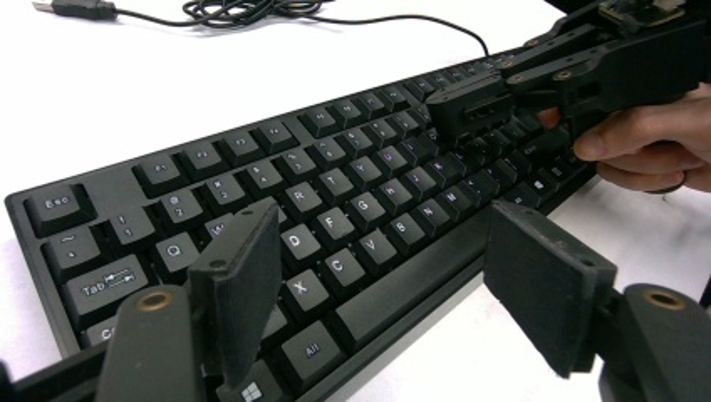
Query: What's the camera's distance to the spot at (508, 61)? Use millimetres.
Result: 198 mm, roughly.
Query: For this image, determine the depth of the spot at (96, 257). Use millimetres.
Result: About 130 mm.
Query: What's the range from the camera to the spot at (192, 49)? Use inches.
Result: 9.8 in or so.
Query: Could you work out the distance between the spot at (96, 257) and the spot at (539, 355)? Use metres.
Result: Somewhere around 0.192 m.
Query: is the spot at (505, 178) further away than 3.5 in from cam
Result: Yes.
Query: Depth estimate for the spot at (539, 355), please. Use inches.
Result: I'd say 6.7 in.
